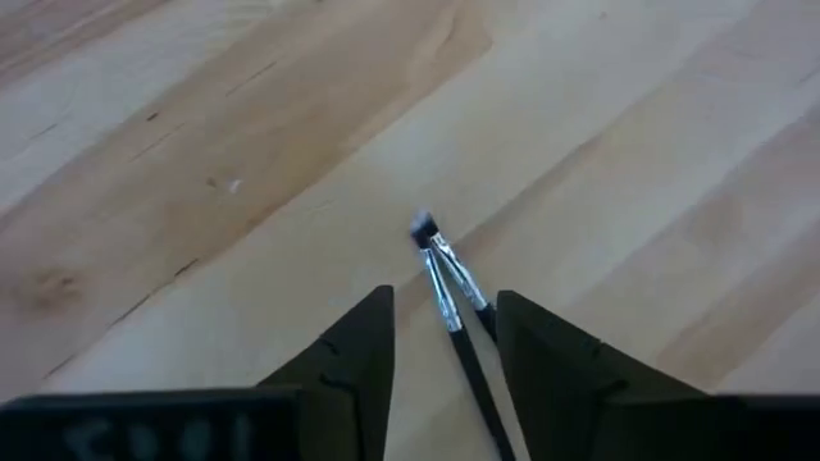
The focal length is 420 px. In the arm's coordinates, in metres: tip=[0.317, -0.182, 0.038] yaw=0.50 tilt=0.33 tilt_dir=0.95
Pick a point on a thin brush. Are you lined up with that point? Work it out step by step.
Thin brush: at (426, 228)
Where the gripper would land: (416, 272)
Error right in the picture ~ 0.003 m
Error up in the picture ~ 0.016 m
Picture right, in the arm's axes = (cos(yaw), sin(yaw)) = (cos(0.50), sin(0.50)) = (0.878, 0.479)
Picture up, in the arm's axes = (-sin(yaw), cos(yaw)) = (-0.479, 0.878)
Move = error right * picture right + error up * picture up = 0.003 * (0.878, 0.479) + 0.016 * (-0.479, 0.878) = (-0.005, 0.015) m
Target = tip + move = (0.317, -0.182) + (-0.005, 0.015) = (0.312, -0.167) m
Distance to move = sqrt((-0.005)**2 + 0.015**2) = 0.016 m
Lined up (within 0.02 m)? 0.016 < 0.02, so yes
